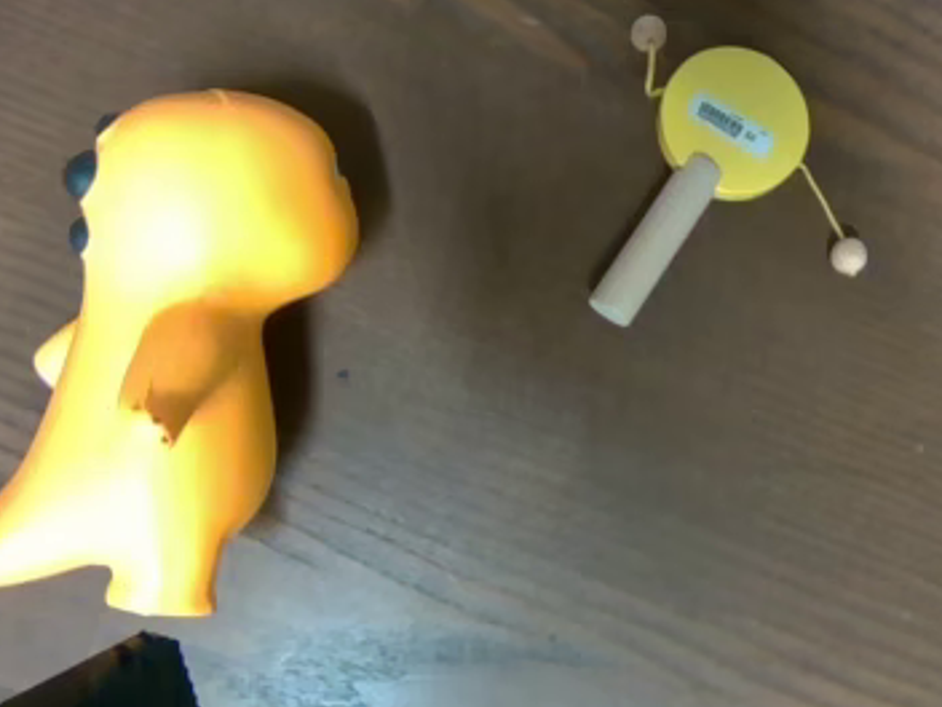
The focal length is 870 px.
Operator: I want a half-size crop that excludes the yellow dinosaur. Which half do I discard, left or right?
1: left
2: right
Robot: 1: left
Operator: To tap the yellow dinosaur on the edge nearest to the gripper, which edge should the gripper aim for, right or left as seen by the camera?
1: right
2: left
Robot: 1: right
